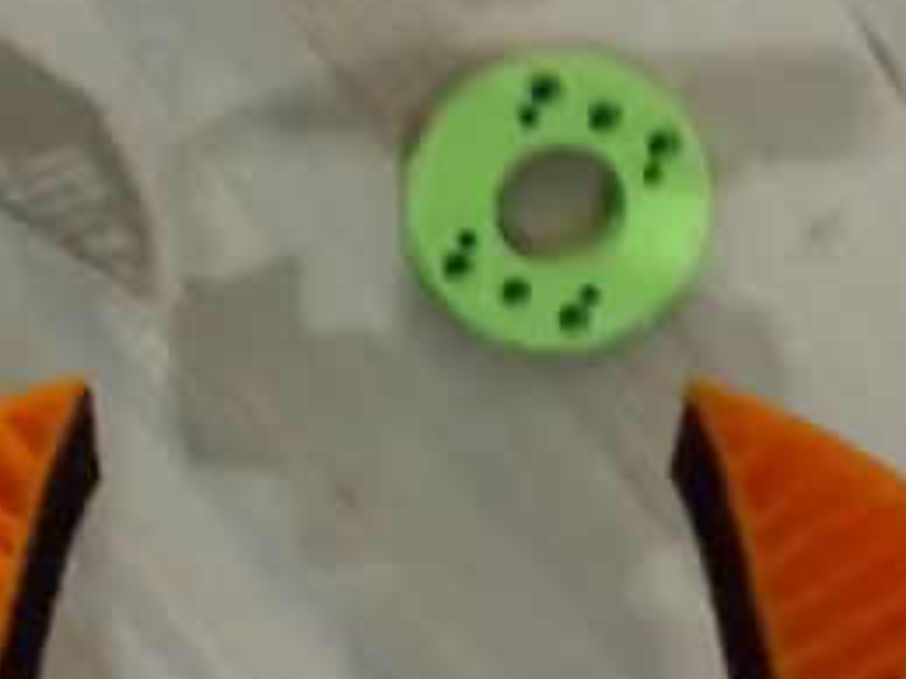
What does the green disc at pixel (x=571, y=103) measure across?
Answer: 87 mm
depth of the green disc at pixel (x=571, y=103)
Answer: 366 mm
